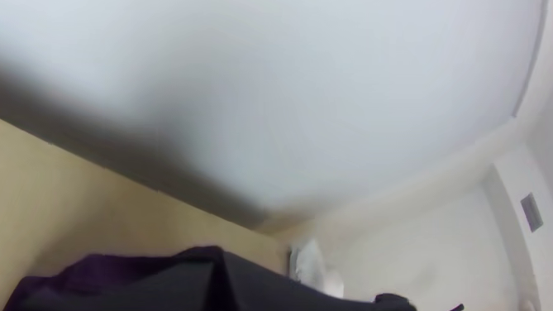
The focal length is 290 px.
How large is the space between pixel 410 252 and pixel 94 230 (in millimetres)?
2072

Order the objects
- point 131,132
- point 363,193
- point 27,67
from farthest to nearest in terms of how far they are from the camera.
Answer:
point 363,193 → point 131,132 → point 27,67

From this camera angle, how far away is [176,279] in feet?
0.202

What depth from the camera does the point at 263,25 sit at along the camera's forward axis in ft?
1.489

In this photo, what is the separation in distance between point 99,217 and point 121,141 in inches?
13.16

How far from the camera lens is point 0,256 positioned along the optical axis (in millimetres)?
144

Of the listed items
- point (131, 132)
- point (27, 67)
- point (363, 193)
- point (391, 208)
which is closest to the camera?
point (27, 67)

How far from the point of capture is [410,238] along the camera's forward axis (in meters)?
1.883

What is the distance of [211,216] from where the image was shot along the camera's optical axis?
20.29 inches

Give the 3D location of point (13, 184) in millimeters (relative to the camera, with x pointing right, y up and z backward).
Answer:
(-250, -21, -187)

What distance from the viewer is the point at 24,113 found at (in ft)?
1.284

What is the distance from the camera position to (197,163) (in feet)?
2.374

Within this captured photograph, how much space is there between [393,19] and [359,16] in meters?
0.088

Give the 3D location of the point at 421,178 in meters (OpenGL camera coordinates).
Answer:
(0.751, -0.094, -1.321)

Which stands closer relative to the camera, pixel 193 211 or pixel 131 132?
pixel 193 211

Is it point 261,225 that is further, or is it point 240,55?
point 261,225

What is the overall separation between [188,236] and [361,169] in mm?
758

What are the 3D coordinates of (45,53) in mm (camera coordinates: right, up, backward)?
(-363, 185, -334)

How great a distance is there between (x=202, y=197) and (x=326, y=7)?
2.199ft

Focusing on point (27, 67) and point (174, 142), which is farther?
point (174, 142)

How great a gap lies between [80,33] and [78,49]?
0.031 meters

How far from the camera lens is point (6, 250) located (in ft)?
0.502

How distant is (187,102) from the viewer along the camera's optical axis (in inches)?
21.42
